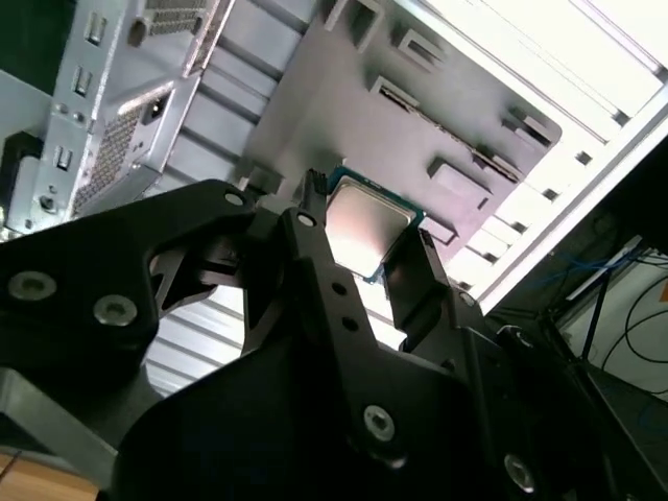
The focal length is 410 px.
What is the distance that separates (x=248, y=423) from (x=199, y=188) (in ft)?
0.209

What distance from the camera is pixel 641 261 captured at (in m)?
1.154

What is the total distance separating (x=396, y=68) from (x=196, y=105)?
0.163m

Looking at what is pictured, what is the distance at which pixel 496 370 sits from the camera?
0.090 meters

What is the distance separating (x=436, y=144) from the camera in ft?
1.123

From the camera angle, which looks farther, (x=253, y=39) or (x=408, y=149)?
(x=408, y=149)

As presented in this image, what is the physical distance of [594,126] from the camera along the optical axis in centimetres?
33.9

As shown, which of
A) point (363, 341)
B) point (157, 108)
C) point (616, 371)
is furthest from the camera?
point (616, 371)

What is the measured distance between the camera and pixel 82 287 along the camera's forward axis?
67 mm

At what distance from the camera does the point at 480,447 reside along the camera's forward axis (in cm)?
6.9

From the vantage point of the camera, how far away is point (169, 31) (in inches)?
8.10

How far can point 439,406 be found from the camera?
0.079m

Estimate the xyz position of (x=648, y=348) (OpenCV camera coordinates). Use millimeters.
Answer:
(1084, 344, 1403)

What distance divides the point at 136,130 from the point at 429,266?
245 millimetres

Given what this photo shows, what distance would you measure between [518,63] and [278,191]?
21.9 centimetres

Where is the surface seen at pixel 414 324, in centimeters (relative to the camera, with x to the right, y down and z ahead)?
(2.6, 2.4, 13.0)

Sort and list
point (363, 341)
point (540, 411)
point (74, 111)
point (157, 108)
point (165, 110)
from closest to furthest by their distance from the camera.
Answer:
point (363, 341)
point (540, 411)
point (74, 111)
point (157, 108)
point (165, 110)

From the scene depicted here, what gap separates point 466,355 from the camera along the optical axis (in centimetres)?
9.2

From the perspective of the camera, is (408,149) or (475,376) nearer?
(475,376)

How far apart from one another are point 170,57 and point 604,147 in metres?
0.345

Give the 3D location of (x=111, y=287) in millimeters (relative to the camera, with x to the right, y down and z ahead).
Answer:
(-37, 7, 69)

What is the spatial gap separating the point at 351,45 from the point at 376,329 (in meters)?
0.285

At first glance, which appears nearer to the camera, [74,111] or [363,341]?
[363,341]
